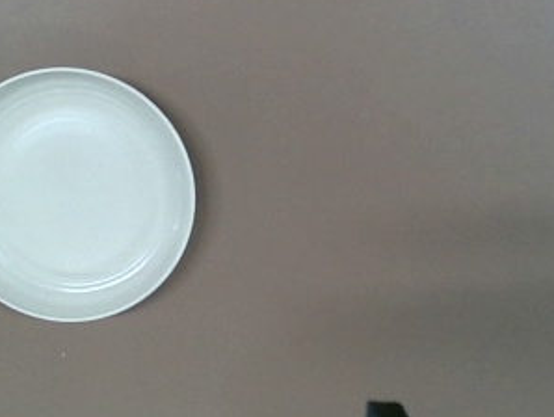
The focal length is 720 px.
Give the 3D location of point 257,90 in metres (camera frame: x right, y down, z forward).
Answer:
(-0.016, -0.092, 0.556)

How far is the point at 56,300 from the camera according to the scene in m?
0.567

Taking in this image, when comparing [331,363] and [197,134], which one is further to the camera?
[331,363]

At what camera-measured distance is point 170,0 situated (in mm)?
537

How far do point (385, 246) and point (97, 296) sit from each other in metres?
0.234

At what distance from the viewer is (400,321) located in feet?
1.984

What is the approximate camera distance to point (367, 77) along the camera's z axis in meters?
0.561

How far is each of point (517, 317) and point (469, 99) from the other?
183 millimetres

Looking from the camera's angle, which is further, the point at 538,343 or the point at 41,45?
the point at 538,343

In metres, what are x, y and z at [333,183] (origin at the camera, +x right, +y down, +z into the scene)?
(0.044, -0.021, 0.577)

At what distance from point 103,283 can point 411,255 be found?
0.248m

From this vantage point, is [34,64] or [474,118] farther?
[474,118]

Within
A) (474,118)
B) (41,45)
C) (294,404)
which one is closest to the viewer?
(41,45)

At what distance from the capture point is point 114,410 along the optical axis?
0.603 metres

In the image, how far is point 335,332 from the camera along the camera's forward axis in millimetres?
602

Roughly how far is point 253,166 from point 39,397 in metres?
0.263

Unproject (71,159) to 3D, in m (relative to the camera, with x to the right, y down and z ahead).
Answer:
(-0.161, -0.039, 0.552)

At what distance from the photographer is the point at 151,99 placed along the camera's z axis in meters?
0.551

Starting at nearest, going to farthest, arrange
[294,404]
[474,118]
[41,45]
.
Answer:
[41,45], [474,118], [294,404]

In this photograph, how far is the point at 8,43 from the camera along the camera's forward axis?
1.750 feet

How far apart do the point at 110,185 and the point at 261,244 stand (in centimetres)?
12.9

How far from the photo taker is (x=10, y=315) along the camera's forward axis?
580 mm

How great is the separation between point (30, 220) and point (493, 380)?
15.73 inches
